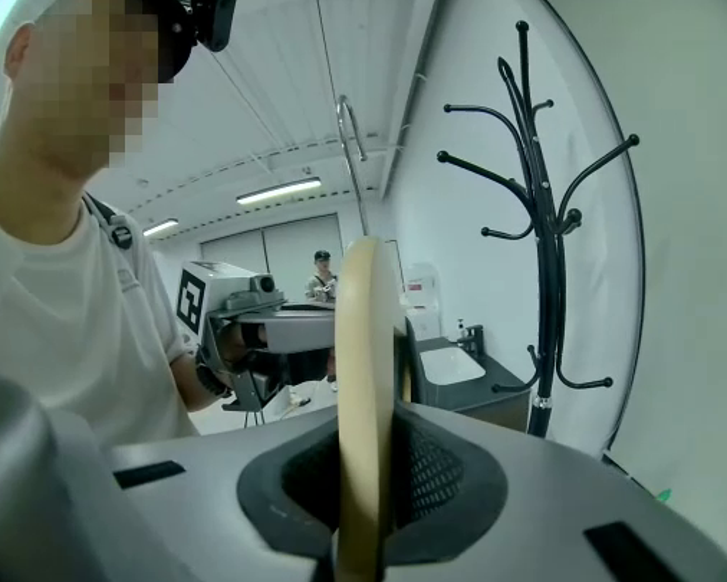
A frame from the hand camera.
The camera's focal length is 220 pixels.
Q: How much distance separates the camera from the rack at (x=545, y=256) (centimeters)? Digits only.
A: 33.4
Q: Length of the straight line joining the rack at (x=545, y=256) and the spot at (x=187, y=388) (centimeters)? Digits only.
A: 62.5
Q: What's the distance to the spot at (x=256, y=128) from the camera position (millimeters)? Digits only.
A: 1813
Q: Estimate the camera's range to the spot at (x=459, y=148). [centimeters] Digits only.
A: 108.9
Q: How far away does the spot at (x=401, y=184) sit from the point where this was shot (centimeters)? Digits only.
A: 268.3
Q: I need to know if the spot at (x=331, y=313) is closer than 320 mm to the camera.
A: Yes.
